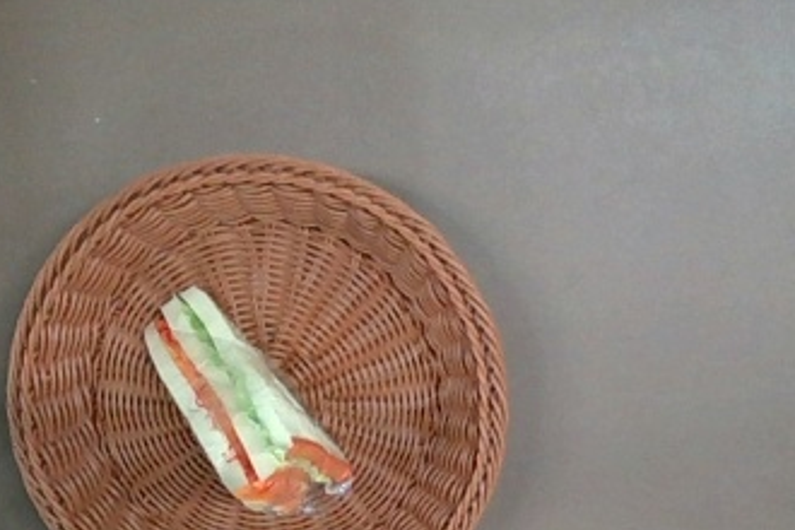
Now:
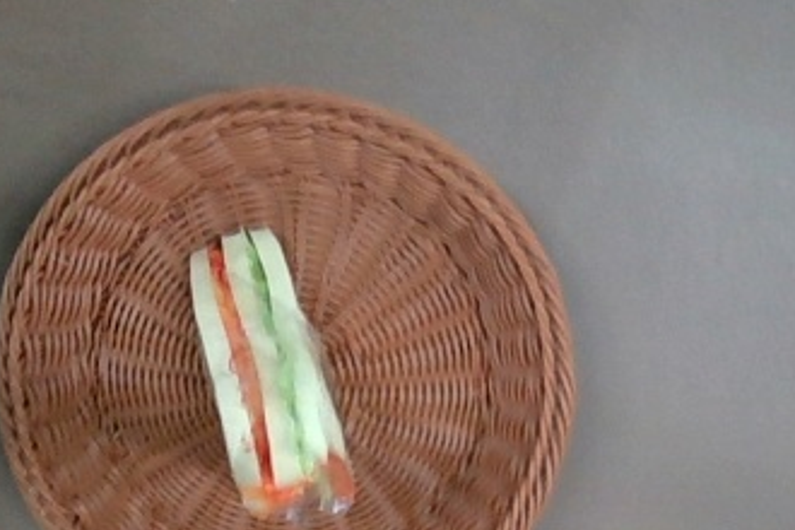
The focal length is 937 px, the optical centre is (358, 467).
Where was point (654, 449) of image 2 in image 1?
[593, 334]
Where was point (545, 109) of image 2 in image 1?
[377, 96]
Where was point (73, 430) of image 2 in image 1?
[109, 509]
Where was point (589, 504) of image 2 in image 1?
[559, 404]
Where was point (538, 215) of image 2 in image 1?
[408, 182]
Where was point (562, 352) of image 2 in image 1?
[466, 284]
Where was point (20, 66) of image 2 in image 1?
out of view
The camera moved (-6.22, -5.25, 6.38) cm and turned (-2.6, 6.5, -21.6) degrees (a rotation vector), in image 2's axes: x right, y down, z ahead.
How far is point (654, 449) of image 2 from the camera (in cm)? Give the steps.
In image 1: (593, 334)
Lens distortion: small
Without the rotation = (593, 334) rotated by (2.6, -6.5, 21.6) degrees = (525, 370)
Shift in x = 525 - 654 = -129 px
Pixels from centre = 525 - 358 = 167 px
Depth = (focal length * move right - pixels from centre * move ahead) / shift = (937 * (-6.22) - 167 * 6.38) / (-129) = (-5828.14 - 1065.46) / (-129) = -6893.6 / (-129) = 53.4 cm
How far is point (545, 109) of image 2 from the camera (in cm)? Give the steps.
In image 1: (377, 96)
Lens distortion: small
Without the rotation = (377, 96) rotated by (2.6, -6.5, 21.6) degrees = (418, 62)
Shift in x = 418 - 545 = -127 px
Pixels from centre = 418 - 358 = 60 px
Depth = (focal length * move right - pixels from centre * move ahead) / shift = (937 * (-6.22) - 60 * 6.38) / (-127) = (-5828.14 - 382.8) / (-127) = -6210.94 / (-127) = 48.9 cm
